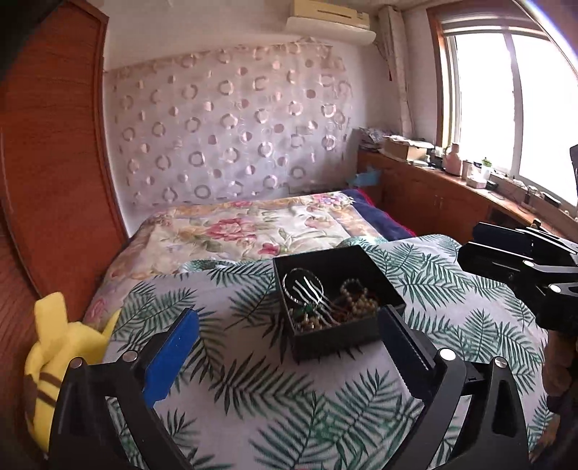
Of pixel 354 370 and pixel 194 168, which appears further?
pixel 194 168

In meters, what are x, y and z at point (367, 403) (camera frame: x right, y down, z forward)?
(0.079, 0.157, 0.172)

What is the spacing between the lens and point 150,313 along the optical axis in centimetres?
28.0

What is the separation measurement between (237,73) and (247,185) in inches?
43.01

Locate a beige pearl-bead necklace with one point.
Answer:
[356, 300]

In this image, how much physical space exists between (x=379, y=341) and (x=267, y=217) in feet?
3.51

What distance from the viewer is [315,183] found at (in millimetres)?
2180

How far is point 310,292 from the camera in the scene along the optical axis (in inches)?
10.99

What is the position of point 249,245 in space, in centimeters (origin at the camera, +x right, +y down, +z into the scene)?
(-17.2, -0.2, 96.9)

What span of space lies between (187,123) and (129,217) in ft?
3.59

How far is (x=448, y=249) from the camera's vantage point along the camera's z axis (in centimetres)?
39.0

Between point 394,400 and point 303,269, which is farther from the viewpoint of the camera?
point 303,269

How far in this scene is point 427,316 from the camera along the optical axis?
0.26 m

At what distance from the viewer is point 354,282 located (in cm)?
31.1

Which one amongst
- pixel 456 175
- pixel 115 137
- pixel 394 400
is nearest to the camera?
pixel 394 400

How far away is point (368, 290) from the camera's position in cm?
28.3

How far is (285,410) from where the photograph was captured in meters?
0.17

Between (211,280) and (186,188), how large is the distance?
1.86 metres
